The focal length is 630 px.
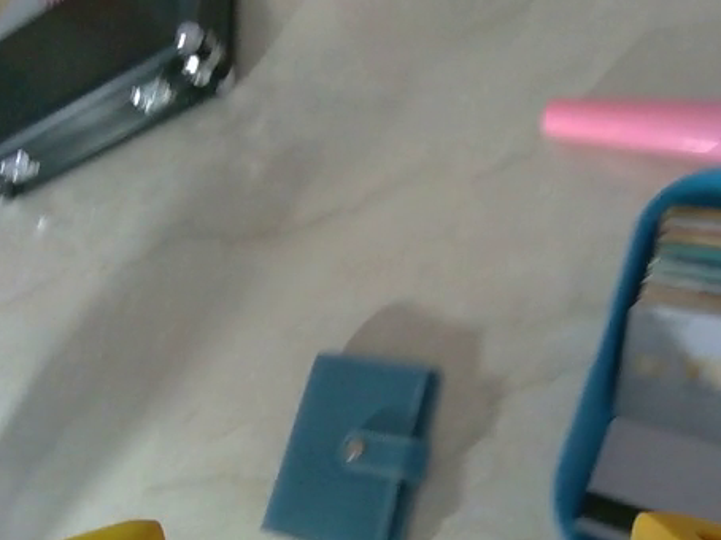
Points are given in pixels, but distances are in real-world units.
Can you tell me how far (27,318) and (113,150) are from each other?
181mm

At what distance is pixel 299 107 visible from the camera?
1.698ft

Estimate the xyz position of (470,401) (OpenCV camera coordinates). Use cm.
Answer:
(5.8, 6.9, 32.2)

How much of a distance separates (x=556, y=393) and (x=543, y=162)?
0.478 ft

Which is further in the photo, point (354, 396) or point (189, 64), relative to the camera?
point (189, 64)

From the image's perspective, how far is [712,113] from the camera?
30.6cm

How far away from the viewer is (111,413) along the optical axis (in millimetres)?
444

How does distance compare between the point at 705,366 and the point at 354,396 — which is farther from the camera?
the point at 354,396

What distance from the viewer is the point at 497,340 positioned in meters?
0.33

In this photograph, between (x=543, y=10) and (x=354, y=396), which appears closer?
(x=354, y=396)

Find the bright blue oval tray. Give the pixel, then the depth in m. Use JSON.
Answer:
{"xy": [596, 412], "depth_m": 0.270}

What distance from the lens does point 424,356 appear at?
0.35 metres

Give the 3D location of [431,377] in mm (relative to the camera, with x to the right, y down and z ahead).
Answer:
(39, 58, 336)

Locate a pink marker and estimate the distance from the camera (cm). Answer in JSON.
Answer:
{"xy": [664, 124], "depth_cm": 32.4}

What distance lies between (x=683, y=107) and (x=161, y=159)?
0.43 m

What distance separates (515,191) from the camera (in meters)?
0.38

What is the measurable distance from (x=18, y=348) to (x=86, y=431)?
138mm

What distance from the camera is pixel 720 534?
78mm

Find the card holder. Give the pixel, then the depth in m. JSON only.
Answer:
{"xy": [358, 455], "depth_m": 0.317}

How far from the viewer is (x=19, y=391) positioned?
1.664 ft
